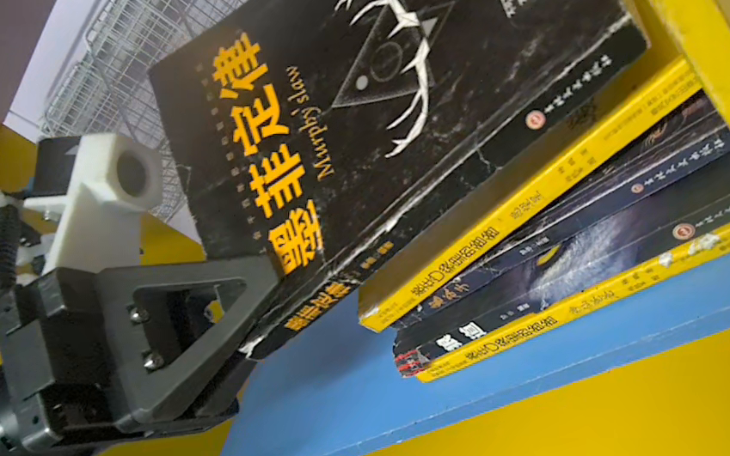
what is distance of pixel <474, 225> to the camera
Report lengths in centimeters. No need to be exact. 25 centimeters
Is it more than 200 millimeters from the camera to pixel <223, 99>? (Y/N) Y
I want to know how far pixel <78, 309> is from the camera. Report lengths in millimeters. 276 millimeters
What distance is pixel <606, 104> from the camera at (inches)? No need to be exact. 8 inches
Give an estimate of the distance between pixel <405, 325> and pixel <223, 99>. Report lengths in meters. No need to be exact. 0.14 meters
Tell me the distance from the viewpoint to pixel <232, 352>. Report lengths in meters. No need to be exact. 0.27 meters
